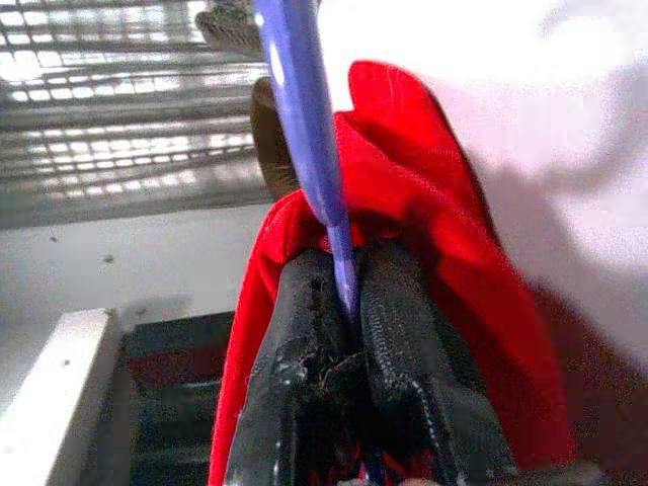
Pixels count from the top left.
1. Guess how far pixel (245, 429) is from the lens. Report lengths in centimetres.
5.6
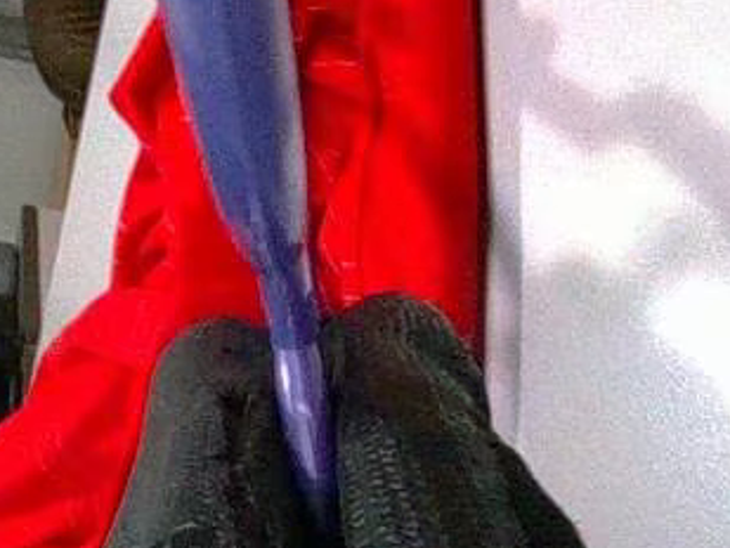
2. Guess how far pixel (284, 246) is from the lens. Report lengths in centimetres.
6.8
